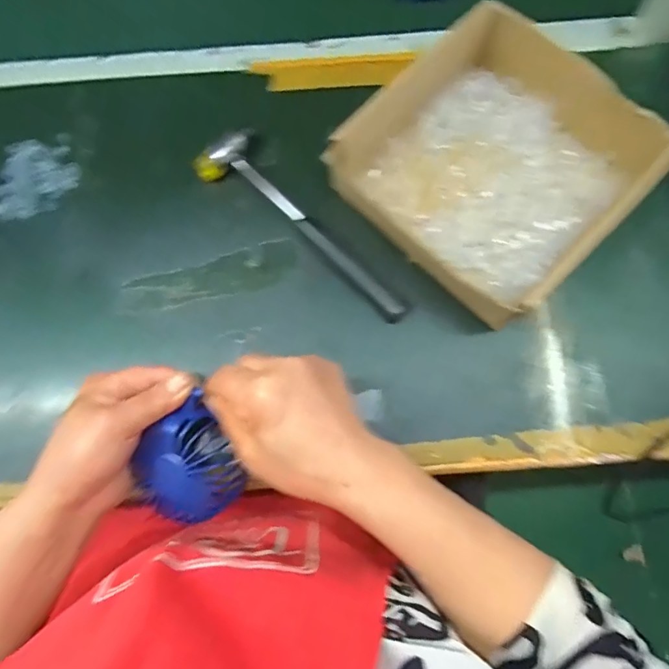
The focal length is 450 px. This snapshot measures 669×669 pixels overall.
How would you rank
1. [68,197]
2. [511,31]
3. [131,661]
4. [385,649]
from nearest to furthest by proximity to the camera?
[131,661], [385,649], [511,31], [68,197]

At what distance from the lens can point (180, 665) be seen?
7.88 inches

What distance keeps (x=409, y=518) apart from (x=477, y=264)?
229 millimetres

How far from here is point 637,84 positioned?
45.6 cm

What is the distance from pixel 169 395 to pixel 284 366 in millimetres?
94

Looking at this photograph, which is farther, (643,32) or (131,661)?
(643,32)

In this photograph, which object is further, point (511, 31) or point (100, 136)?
point (100, 136)

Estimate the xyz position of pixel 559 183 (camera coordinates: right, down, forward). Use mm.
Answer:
(202, -136, 401)

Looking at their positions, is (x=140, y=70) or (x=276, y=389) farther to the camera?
(x=140, y=70)

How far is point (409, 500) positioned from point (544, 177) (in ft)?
1.02

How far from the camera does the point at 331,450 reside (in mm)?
269

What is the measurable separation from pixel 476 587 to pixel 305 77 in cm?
46.5

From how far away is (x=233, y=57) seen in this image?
1.513 ft

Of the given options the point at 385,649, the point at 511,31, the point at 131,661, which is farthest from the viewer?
the point at 511,31

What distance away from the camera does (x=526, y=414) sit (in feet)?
1.27

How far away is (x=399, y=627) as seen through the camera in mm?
247

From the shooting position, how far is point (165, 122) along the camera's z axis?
437 millimetres

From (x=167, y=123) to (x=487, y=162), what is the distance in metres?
0.31

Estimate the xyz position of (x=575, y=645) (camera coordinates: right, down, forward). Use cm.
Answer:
(13.5, 17.4, 24.9)

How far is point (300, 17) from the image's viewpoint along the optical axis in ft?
3.20

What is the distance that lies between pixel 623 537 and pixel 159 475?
1043mm

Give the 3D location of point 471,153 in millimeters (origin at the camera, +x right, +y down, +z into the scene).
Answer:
(128, -168, 417)

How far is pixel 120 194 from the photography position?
44.4cm
